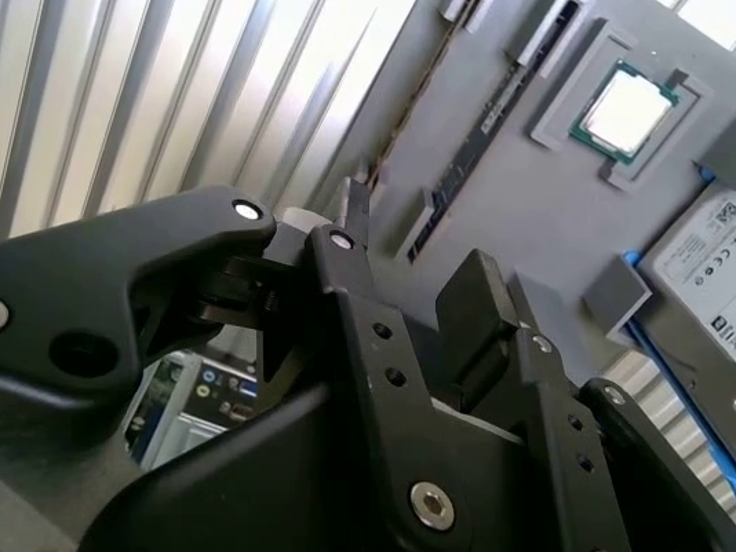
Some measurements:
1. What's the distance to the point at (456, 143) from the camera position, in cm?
26.2 cm
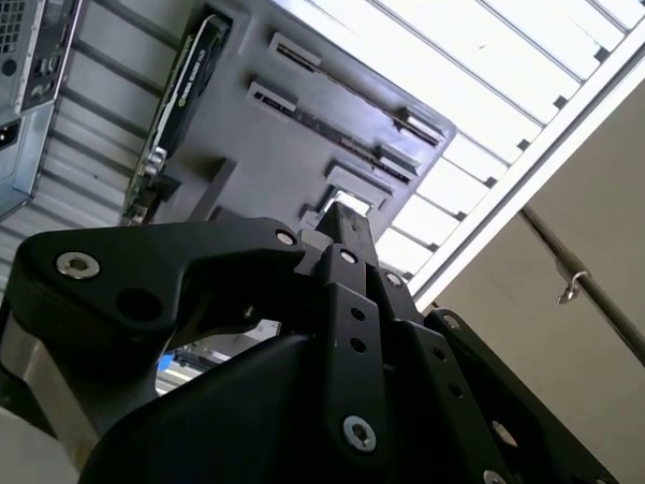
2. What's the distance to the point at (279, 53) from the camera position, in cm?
28.8 cm
